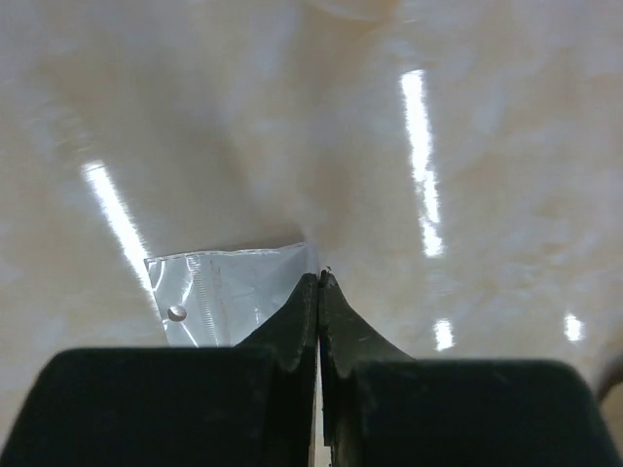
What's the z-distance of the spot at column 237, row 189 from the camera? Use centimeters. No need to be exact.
around 14 cm
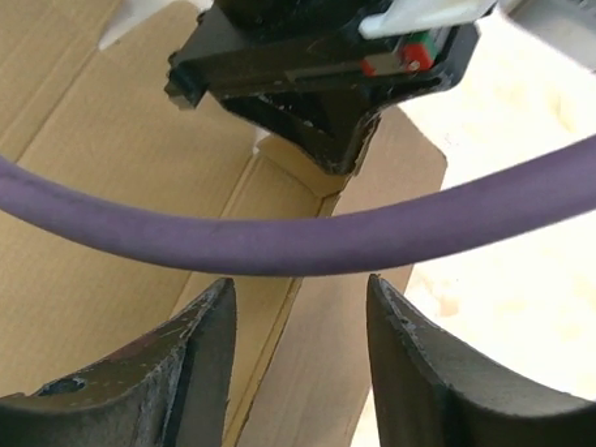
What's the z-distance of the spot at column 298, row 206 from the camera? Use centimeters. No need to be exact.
around 29 cm
